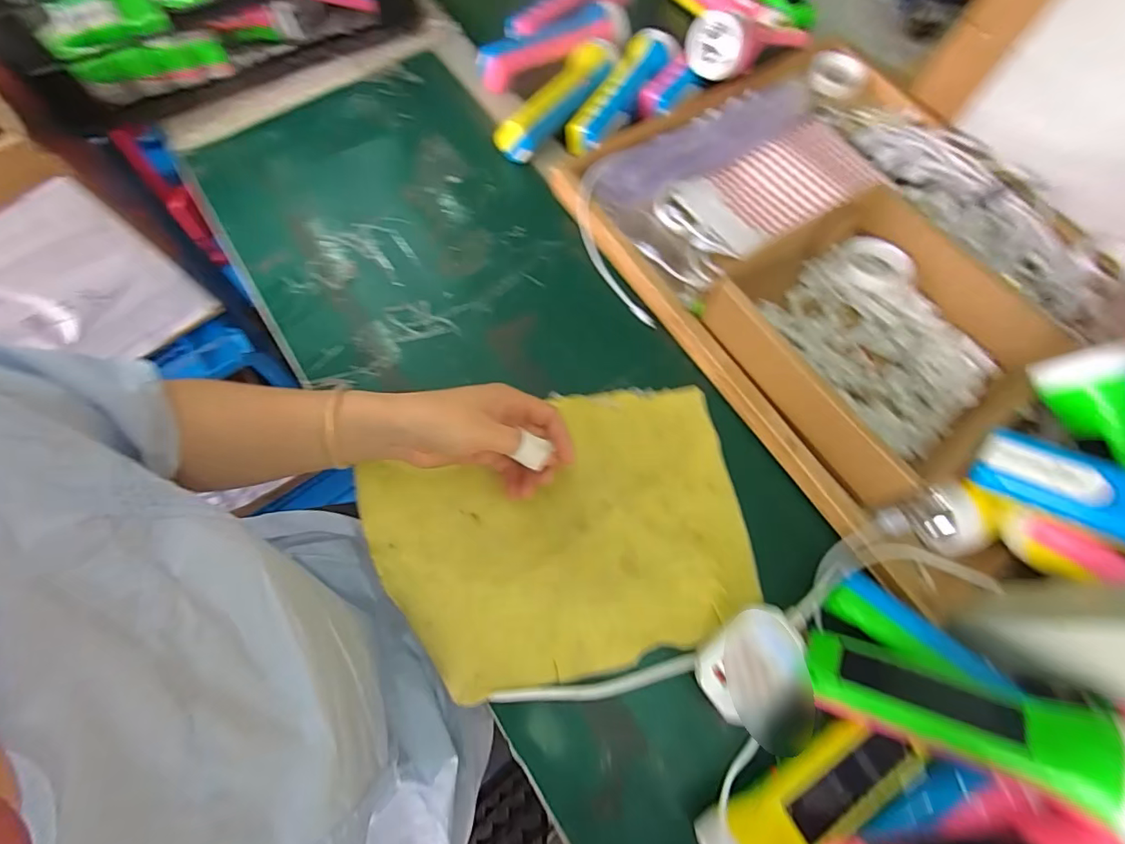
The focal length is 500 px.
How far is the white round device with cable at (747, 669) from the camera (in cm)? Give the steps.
Opposite edges: (720, 629), (806, 729)
Physical size ≈ 9.2 cm
Size in the image = √((806 - 720)² + (729 - 629)²) = 132 px
Distance from the camera = focal length · physical size / size in the image = 500 · 9.2 / 132 = 34.8 cm
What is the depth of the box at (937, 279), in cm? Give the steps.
Opposite edges: (757, 252), (967, 464)
Physical size ≈ 24.7 cm
Size in the image = √((967 - 757)² + (464 - 252)²) = 298 px
Distance from the camera = focal length · physical size / size in the image = 500 · 24.7 / 298 = 41.4 cm
